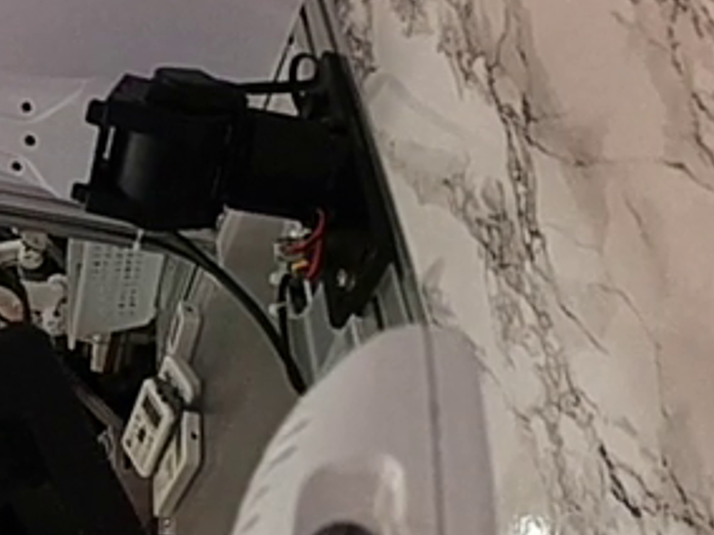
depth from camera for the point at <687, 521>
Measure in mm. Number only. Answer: 227
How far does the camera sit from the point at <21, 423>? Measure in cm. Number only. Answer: 13.5
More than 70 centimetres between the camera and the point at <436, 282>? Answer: no
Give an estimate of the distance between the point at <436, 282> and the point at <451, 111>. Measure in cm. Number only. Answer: 8.3
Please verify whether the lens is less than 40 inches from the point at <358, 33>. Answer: yes
